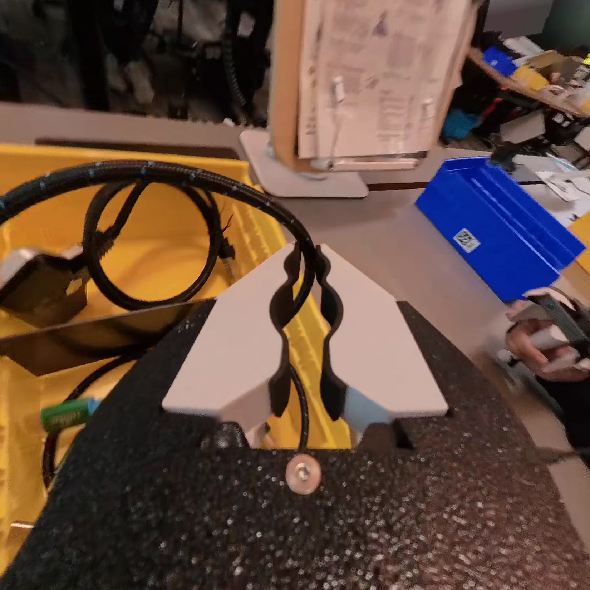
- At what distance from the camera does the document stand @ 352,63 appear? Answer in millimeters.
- Somewhere near 317 millimeters.
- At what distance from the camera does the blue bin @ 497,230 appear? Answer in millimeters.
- Somewhere near 483 millimeters.
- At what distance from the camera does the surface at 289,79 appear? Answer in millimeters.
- Somewhere near 289 millimeters.
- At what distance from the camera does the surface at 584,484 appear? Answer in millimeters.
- Somewhere near 377 millimeters.
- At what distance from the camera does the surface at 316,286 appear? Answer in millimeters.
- Somewhere near 386 millimeters.
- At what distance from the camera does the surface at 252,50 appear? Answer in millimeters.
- Somewhere near 1702 millimeters.
